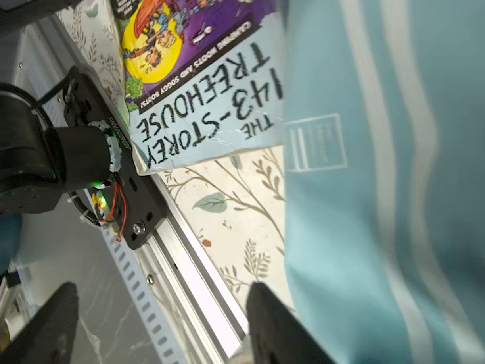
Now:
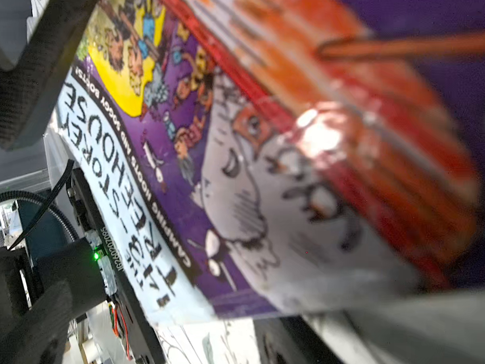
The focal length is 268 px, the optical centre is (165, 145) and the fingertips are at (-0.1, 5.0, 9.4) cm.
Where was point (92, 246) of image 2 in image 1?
[100, 128]
